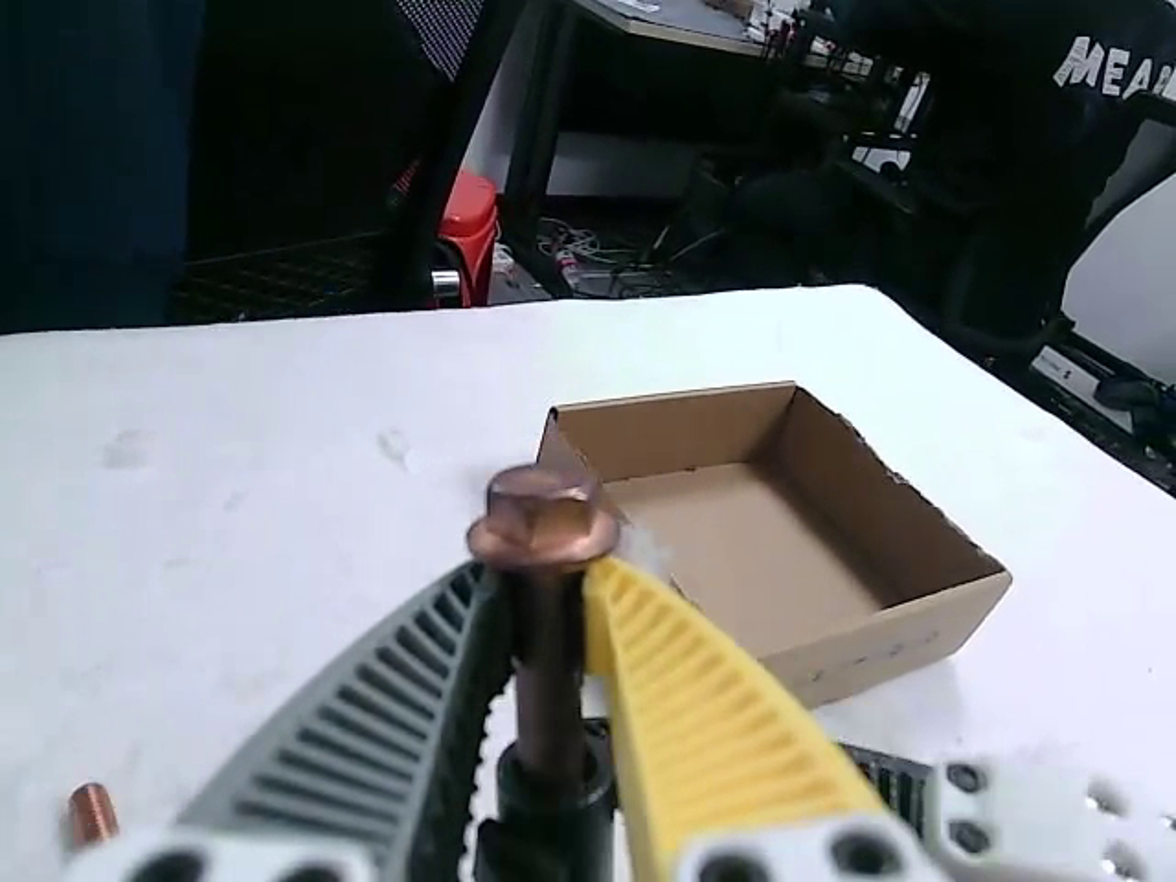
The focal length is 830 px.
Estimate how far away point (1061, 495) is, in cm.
57.5
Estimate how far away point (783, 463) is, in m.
0.49
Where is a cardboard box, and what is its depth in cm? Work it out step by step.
Location: (811, 552)
Opposite edges: (645, 398), (932, 661)
Apparent size = sqrt((932 - 645)^2 + (661 - 398)^2) = 389 px
Actual size: about 18.8 cm
Depth = focal length * actual size / apparent size = 830 * 18.8 / 389 = 40.1 cm
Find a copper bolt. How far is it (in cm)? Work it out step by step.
Location: (92, 809)
Opposite edges: (70, 819), (113, 808)
Apparent size = sqrt((113 - 70)^2 + (819 - 808)^2) = 44 px
Actual size: about 1.4 cm
Depth = focal length * actual size / apparent size = 830 * 1.4 / 44 = 26.4 cm
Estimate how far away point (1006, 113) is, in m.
1.62
